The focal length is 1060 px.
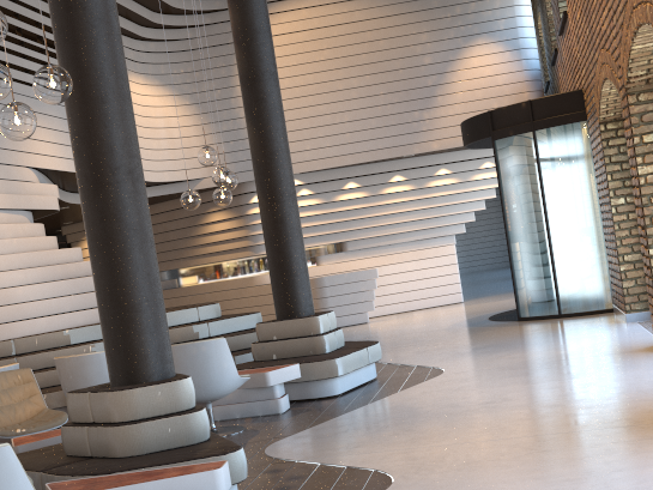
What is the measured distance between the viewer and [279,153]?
10.1m

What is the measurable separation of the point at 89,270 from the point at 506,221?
559 centimetres

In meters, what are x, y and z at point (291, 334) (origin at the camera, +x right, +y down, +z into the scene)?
(-0.33, 0.84, 9.90)

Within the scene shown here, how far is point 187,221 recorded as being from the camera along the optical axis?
1936cm

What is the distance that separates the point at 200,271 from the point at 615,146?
9.88 m

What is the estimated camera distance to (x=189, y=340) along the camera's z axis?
11.4 meters

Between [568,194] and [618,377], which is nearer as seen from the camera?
[618,377]

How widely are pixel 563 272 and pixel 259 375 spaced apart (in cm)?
609

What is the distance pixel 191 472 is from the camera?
473 centimetres

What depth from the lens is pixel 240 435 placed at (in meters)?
7.96

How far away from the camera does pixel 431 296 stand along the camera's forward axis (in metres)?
19.7

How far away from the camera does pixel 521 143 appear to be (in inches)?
547

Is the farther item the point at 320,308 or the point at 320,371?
the point at 320,308

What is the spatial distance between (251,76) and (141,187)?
444 cm

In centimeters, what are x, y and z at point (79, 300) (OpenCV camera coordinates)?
(-269, 60, 1133)

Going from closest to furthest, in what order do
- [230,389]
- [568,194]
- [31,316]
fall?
[230,389] → [31,316] → [568,194]

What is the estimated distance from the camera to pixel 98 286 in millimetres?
5765

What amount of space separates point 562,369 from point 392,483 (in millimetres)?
3805

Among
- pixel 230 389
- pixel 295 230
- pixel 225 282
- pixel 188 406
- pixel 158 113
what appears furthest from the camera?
pixel 225 282

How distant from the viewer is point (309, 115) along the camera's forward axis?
712 inches

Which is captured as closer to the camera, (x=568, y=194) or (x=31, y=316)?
(x=31, y=316)

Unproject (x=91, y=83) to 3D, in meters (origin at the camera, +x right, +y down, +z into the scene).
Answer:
(-1.28, -0.88, 5.72)

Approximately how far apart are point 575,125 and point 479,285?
11876mm
